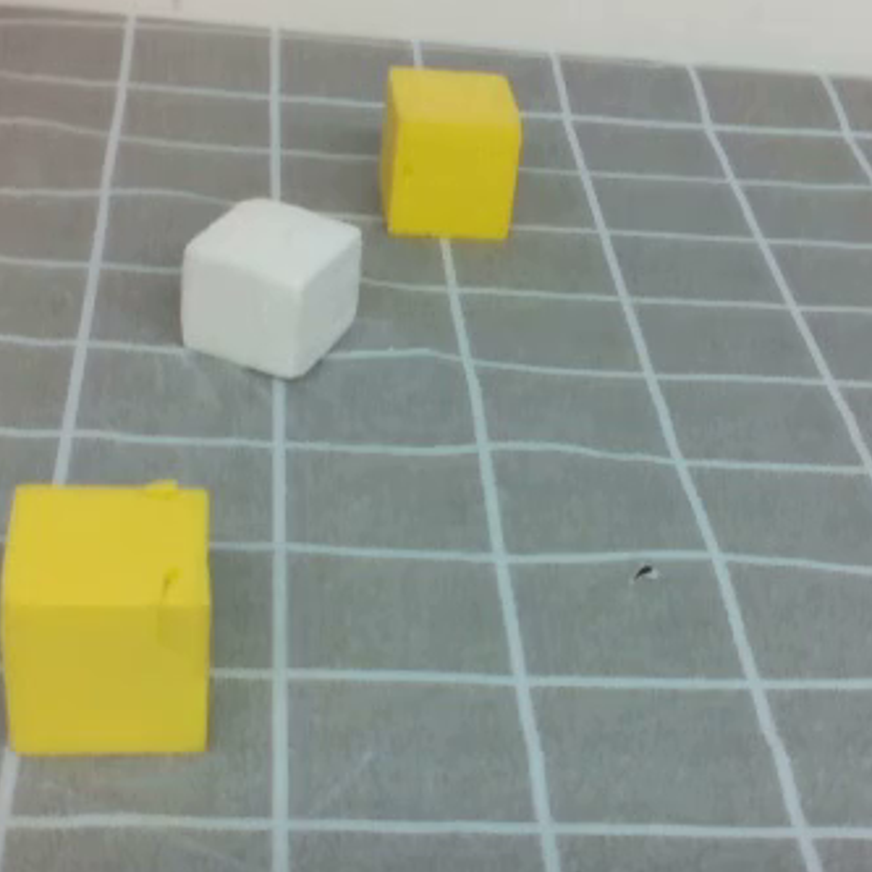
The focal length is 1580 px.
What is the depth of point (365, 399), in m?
0.379
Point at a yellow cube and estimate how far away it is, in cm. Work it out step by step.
Location: (106, 603)
Edge pixels: (104, 488), (104, 752)
Size in the image = 752 - 488 = 264 px
Real size ~ 4.7 cm
Depth = focal length * real size / size in the image = 1580 * 4.7 / 264 = 28.1 cm
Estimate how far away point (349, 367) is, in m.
0.389
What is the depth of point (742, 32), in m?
0.556
